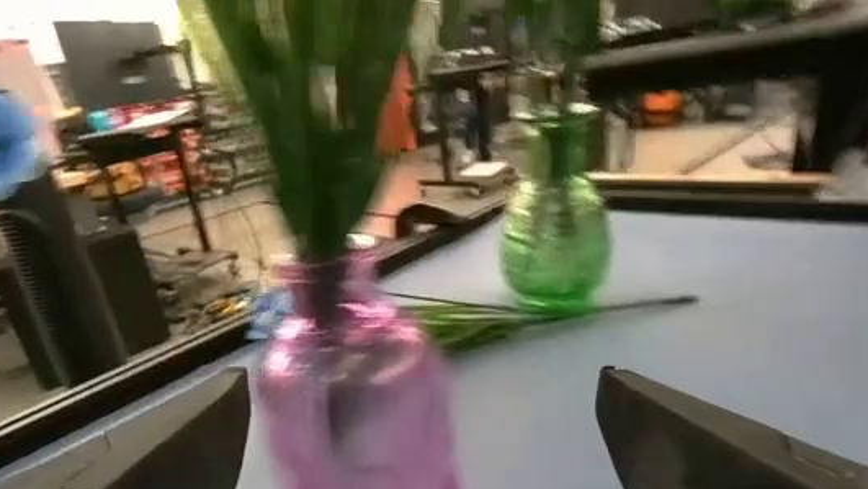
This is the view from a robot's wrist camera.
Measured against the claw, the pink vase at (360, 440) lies left.
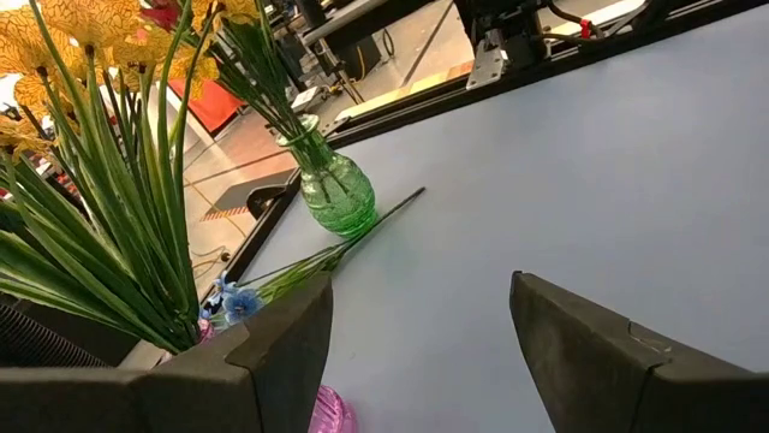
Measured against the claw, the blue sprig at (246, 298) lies left.
